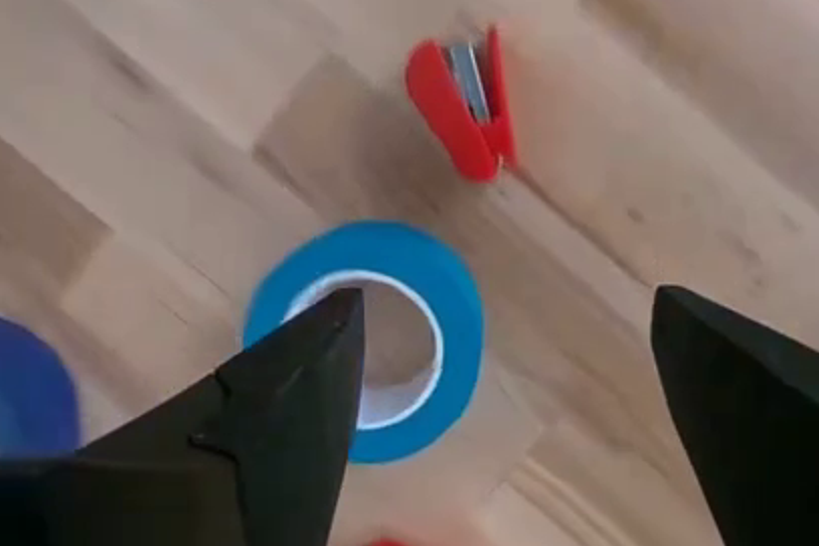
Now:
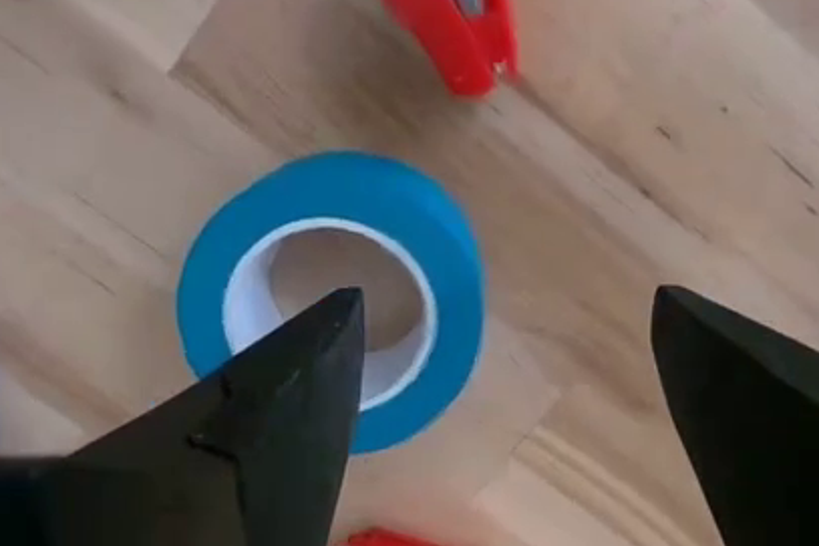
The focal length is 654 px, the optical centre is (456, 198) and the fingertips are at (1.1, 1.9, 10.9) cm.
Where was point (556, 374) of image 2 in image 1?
[542, 411]
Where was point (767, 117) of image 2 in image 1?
[719, 206]
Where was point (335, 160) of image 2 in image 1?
[372, 227]
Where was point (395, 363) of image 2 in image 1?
[407, 393]
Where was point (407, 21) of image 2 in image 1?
[431, 123]
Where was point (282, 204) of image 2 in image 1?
[328, 259]
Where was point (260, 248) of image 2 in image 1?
[308, 293]
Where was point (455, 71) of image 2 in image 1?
[467, 162]
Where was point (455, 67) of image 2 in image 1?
[467, 159]
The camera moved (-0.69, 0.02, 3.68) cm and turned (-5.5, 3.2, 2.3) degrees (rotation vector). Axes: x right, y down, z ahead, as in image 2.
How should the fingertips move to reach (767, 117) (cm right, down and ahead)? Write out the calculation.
In image 1: (719, 206)
Lens distortion: small
With the camera's turn undone = (719, 206) rotated by (5.5, -3.2, -2.3) degrees = (677, 134)
Parallax in x = 677 - 767 = -90 px
Pixels from centre = 677 - 456 = 221 px
Depth = (focal length * move right - pixels from centre * move ahead) / parallax = (654 * (-0.69) - 221 * 3.68) / (-90) = (-451.26 - 813.28) / (-90) = -1264.54 / (-90) = 14.1 cm
Right of the camera = (x - centre x) * depth / focal length = (767 - 456) * 14.1 / 654 = 6.7 cm
Down from the camera = (y - centre y) * depth / focal length = (117 - 198) * 14.1 / 654 = -1.7 cm
Offset = (right, down, depth) - fingertips = (6.7, -1.7, 14.1) - (1.1, 1.9, 10.9) = (5.6, -3.6, 3.2) cm
Would closing now pinch that exact spot? no
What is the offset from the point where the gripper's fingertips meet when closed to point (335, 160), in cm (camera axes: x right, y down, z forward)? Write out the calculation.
In image 1: (372, 227)
Lens distortion: small
With the camera's turn undone = (372, 227) rotated by (5.5, -3.2, -2.3) degrees = (335, 168)
Parallax in y = 168 - 160 = 8 px, too small to triangulate
Estimated depth ≈ 13.1 cm
Right of the camera = (x - centre x) * depth / focal length = (335 - 456) * 13.1 / 654 = -2.4 cm
Down from the camera = (y - centre y) * depth / focal length = (160 - 198) * 13.1 / 654 = -0.8 cm
Offset = (right, down, depth) - fingertips = (-2.4, -0.8, 13.1) - (1.1, 1.9, 10.9) = (-3.5, -2.7, 2.2) cm
Would closing now pinch that exact spot? no
